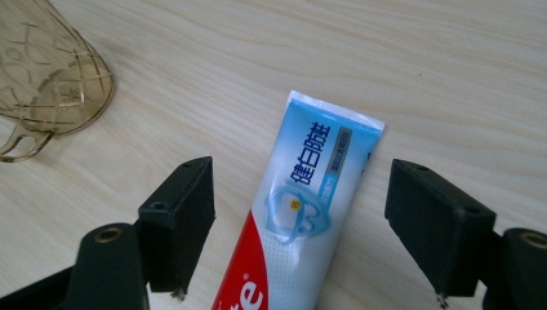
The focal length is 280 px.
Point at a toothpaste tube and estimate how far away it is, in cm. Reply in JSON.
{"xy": [327, 136], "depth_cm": 15.6}
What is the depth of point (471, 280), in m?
0.069
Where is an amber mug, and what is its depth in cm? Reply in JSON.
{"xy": [56, 74], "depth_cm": 16.6}
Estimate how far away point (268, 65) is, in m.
0.200
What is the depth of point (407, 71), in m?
0.182
